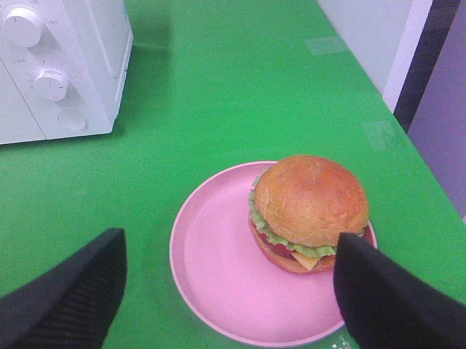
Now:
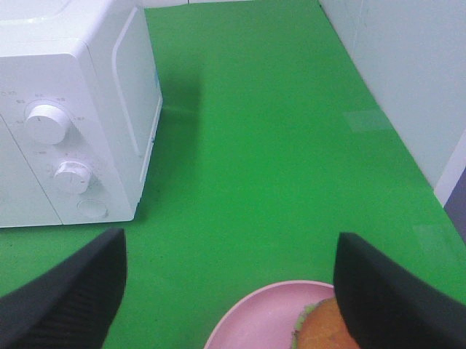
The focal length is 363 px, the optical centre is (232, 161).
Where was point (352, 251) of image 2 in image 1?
on the gripper
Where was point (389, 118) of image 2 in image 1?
[347, 43]
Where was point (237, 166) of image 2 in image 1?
[206, 88]
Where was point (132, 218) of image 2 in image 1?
[110, 130]
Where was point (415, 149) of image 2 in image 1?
[368, 65]
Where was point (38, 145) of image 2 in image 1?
[17, 52]
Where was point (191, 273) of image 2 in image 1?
[167, 171]
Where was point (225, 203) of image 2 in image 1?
[196, 118]
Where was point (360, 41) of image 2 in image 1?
out of view
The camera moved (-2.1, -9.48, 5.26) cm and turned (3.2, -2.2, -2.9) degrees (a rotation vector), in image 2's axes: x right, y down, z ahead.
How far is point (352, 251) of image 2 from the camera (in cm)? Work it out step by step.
Match in image 1: it moves with the camera, so can't triangulate
Estimated depth ≈ 11.0 cm
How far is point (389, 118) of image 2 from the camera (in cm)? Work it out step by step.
Match in image 1: (347, 43)
Lens distortion: small
Corrected for the turn = (347, 43) rotated by (-3.2, 2.2, 2.9) degrees = (366, 70)
Shift in y = 70 - 118 = -48 px
Pixels from centre = 70 - 161 = -91 px
Depth = (focal length * move down - pixels from centre * move ahead) / shift = (363 * (-9.48) - (-91) * 5.26) / (-48) = (-3441.24 - (-478.66)) / (-48) = -2962.58 / (-48) = 61.7 cm
